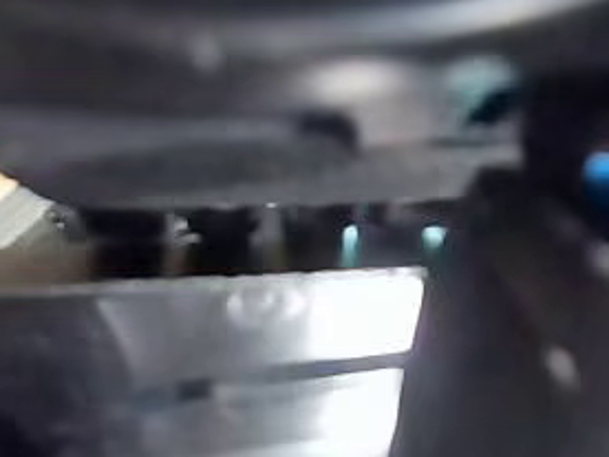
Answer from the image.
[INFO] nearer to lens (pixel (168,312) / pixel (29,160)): pixel (29,160)
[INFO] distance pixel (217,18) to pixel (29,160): 2 cm
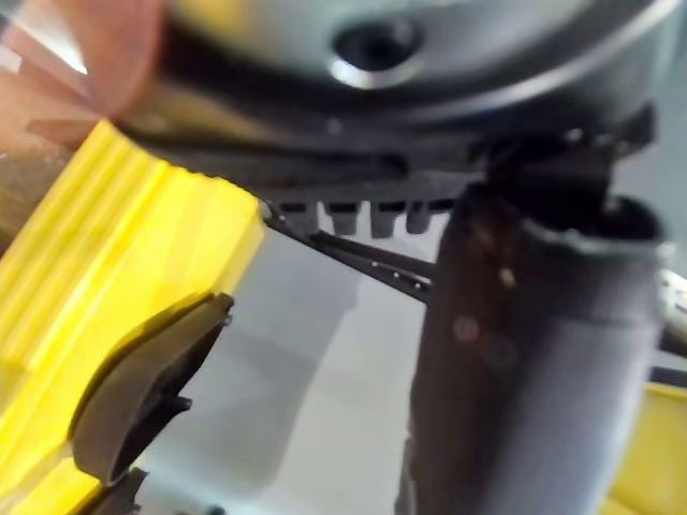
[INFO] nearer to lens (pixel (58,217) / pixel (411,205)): pixel (411,205)
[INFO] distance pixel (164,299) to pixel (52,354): 14 cm
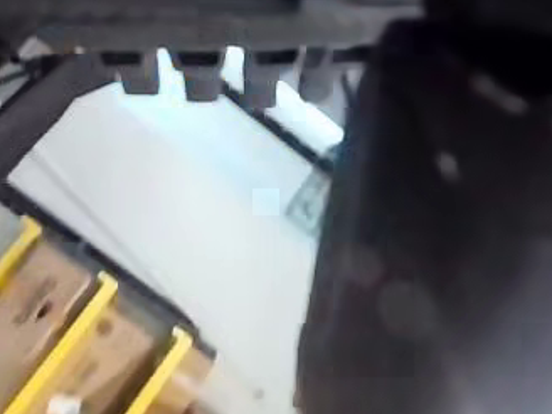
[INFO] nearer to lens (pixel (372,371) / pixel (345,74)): pixel (372,371)
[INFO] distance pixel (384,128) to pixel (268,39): 3 cm
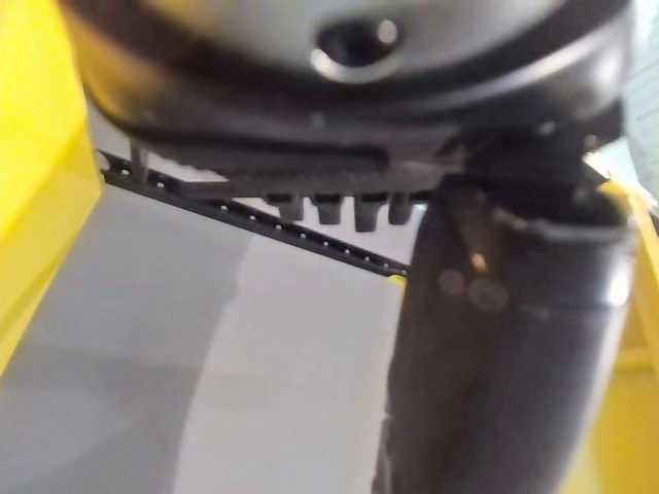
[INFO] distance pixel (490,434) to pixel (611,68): 6 cm
